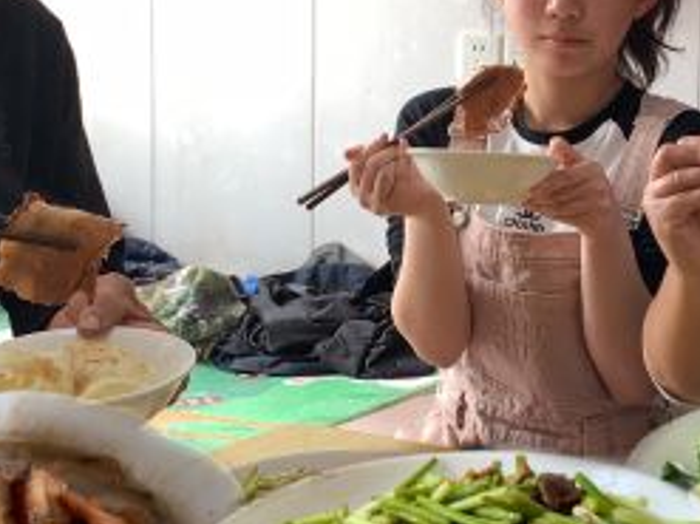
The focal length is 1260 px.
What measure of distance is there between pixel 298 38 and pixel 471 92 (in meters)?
2.53

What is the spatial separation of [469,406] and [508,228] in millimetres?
216

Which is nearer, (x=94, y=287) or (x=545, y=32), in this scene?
(x=94, y=287)

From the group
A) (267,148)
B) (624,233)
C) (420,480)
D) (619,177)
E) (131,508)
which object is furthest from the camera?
(267,148)

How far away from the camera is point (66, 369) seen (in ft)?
2.16

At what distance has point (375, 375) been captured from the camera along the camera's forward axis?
2813mm

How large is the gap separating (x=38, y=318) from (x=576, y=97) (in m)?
0.83

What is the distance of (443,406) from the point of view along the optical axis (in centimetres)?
144

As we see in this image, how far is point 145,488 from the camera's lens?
1.74ft

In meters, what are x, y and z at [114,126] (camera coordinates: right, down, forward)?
(-0.74, -0.43, 4.04)

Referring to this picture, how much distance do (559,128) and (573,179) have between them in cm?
51

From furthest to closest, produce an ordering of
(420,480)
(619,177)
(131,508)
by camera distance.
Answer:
(619,177) > (420,480) > (131,508)

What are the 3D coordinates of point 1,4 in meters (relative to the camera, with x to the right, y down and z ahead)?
(-0.30, -0.22, 1.09)

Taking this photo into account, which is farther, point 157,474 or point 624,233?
point 624,233

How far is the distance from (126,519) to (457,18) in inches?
114

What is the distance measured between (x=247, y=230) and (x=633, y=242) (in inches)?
103

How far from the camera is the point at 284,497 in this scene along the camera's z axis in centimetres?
60

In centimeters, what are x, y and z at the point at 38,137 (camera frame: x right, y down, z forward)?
(-27, -11, 113)

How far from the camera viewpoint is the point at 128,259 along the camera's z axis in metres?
3.66

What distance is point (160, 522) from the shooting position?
51 cm

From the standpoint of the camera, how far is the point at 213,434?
2.58ft

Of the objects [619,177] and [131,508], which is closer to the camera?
[131,508]

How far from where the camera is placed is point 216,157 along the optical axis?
3.80 m
